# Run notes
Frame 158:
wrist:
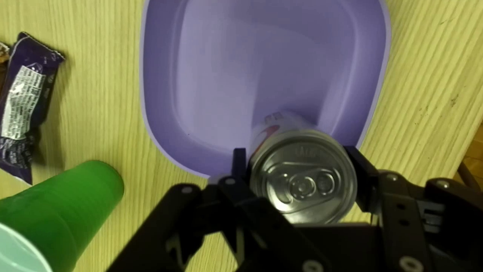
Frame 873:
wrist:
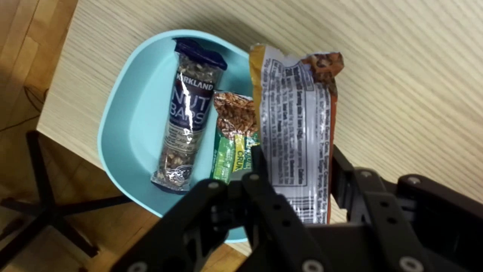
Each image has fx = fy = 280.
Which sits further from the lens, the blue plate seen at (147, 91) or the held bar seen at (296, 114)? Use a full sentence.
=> When the held bar seen at (296, 114) and the blue plate seen at (147, 91) are compared by camera distance, the farther is the blue plate.
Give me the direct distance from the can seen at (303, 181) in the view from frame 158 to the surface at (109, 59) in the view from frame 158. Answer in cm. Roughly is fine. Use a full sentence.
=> The segment joining the can seen at (303, 181) in the view from frame 158 and the surface at (109, 59) in the view from frame 158 has a length of 21 cm.
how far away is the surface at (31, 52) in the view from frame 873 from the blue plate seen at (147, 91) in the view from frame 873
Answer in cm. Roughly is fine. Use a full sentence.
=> Between the blue plate seen at (147, 91) in the view from frame 873 and the surface at (31, 52) in the view from frame 873, the distance is 110 cm.
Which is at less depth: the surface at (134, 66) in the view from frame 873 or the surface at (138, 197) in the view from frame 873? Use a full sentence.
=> Out of the surface at (134, 66) in the view from frame 873 and the surface at (138, 197) in the view from frame 873, closest to the camera is the surface at (134, 66) in the view from frame 873.
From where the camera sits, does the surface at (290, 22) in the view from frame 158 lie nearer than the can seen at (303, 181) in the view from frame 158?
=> No.
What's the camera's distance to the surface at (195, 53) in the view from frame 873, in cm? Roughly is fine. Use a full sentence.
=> The z-distance from the camera to the surface at (195, 53) in the view from frame 873 is 21 cm.
